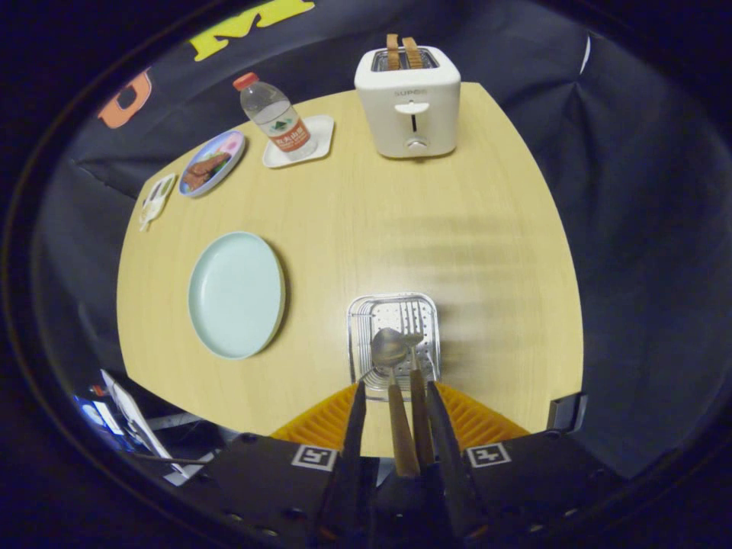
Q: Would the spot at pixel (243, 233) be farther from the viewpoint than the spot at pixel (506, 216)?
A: Yes
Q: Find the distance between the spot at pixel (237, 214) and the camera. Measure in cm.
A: I'd estimate 38.7 centimeters.
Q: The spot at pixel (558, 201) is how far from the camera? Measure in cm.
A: The spot at pixel (558, 201) sits about 58.0 centimeters away.
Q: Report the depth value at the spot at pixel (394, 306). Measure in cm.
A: Roughly 28.7 centimeters from the viewpoint.
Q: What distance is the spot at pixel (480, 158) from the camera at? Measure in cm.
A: Roughly 31.9 centimeters.
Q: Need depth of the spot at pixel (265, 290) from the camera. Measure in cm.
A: I'd estimate 33.3 centimeters.
